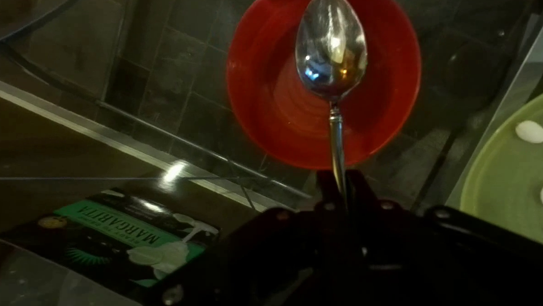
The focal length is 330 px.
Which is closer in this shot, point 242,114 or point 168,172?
point 242,114

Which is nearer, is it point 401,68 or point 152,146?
point 401,68

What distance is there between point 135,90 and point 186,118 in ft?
0.660

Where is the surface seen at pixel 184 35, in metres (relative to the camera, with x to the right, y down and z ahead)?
(-0.269, -0.364, 1.051)

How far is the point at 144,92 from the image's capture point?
112.3cm

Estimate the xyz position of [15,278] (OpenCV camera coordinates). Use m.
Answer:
(-0.158, 0.078, 0.212)

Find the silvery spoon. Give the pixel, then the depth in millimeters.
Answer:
[331, 55], 168 millimeters

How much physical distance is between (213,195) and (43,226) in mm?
764

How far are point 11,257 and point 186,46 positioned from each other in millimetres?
940

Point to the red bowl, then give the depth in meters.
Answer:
(255,77), 0.246 meters

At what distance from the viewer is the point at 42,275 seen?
210mm

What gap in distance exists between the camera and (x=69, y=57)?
1155mm

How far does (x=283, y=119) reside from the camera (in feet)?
0.843

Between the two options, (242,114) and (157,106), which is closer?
(242,114)

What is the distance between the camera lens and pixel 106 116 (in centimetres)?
117.6

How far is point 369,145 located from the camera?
0.722ft

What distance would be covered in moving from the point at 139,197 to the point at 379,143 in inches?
8.56

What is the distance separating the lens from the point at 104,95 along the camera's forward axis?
1.161 m

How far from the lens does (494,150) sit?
232 millimetres
